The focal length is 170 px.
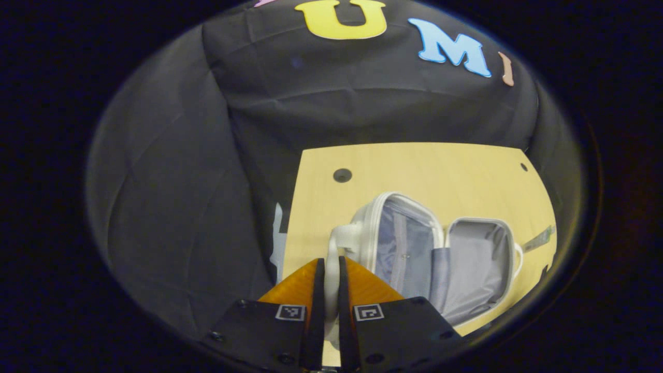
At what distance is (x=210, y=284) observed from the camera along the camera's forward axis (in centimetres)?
51.1

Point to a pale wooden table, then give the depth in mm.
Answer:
(430, 166), 550 mm

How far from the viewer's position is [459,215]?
16.08 inches

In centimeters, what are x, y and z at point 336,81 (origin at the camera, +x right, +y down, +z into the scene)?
(2.3, -55.0, 57.8)

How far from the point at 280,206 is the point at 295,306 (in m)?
1.383

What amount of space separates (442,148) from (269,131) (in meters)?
0.890

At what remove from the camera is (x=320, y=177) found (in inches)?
22.86

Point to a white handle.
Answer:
(344, 239)

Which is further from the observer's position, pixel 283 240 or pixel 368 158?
pixel 283 240

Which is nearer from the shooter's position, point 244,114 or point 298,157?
point 244,114

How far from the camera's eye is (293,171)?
1058mm

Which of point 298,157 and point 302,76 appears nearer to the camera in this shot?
point 302,76

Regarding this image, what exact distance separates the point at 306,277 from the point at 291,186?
110.9cm

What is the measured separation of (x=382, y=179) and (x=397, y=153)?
0.171 meters

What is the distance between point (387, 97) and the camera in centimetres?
61.3

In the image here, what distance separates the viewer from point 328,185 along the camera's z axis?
553 mm

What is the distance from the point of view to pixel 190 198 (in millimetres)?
528

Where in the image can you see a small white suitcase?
(441, 258)

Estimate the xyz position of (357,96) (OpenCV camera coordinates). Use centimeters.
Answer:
(11.8, -48.7, 63.2)

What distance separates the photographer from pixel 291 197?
4.168 ft
